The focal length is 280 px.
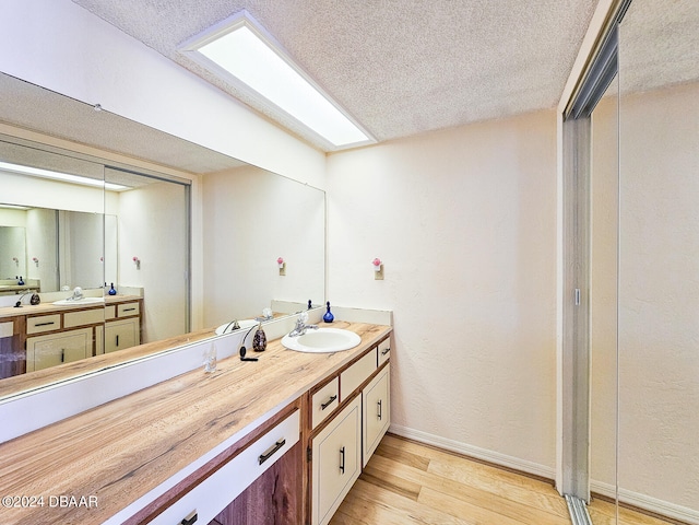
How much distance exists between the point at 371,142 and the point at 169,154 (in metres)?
1.39

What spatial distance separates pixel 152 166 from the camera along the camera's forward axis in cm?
125

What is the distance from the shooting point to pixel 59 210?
102cm

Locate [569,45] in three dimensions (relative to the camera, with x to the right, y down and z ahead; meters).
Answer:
(0.95, -0.94, 1.20)

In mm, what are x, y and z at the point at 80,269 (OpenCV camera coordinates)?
(-1021, 27, 1046)

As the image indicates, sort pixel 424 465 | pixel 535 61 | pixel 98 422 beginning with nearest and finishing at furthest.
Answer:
1. pixel 98 422
2. pixel 535 61
3. pixel 424 465

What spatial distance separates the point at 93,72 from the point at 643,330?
2356mm

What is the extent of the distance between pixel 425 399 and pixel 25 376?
6.78 feet

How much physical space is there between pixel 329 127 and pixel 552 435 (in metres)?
2.48

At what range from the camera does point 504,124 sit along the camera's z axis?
1787 millimetres

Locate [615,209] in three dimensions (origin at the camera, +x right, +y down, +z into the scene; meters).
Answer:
(1.12, -0.22, 1.17)

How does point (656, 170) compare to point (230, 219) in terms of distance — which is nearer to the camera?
point (656, 170)

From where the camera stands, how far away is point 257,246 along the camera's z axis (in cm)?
187

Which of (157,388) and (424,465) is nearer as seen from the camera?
(157,388)

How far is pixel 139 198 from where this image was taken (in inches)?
47.8

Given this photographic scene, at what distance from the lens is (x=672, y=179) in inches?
38.4

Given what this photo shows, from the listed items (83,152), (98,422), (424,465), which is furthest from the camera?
(424,465)

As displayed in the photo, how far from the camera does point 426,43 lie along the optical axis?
46.3 inches

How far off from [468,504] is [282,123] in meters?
2.55

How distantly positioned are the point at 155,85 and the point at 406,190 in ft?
5.13

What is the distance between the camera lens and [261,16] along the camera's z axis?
1061 mm

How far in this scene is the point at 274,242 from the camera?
6.58 feet

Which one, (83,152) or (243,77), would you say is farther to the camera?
(243,77)
